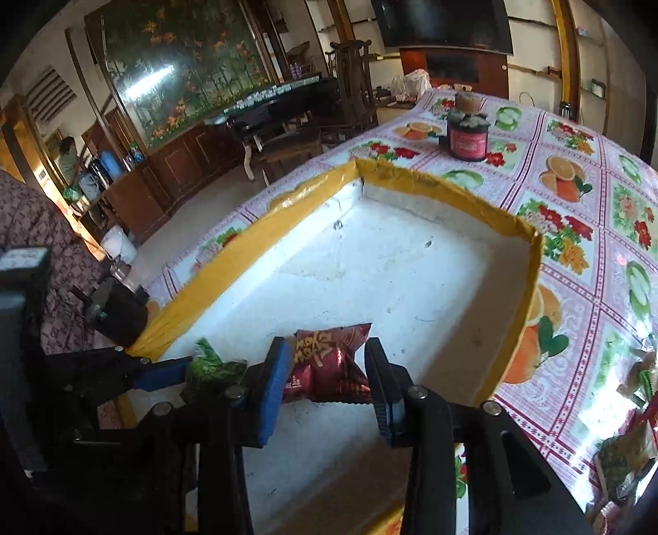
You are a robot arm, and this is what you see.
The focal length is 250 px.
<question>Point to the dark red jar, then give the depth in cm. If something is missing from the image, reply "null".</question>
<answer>(467, 136), 24.6 centimetres</answer>
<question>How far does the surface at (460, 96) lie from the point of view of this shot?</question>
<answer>Roughly 21.4 centimetres.</answer>
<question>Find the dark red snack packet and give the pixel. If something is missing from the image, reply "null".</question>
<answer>(329, 358)</answer>
